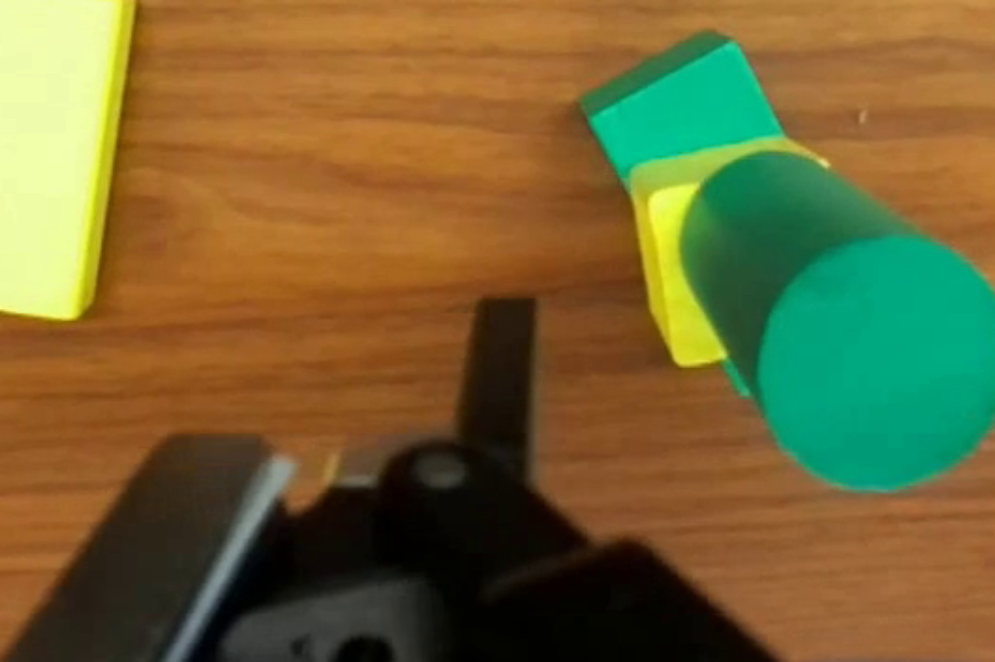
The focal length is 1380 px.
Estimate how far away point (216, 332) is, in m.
0.27
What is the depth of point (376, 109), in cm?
26.0
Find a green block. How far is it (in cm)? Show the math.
Pixel: (680, 107)
Opposite edges: (604, 151), (753, 76)
Size in the image = √((753 - 604)² + (151 - 76)²) = 167 px
Actual size ≈ 2.8 cm
Depth = focal length × actual size / size in the image = 1380 × 2.8 / 167 = 23.1 cm
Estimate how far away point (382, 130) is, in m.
0.26
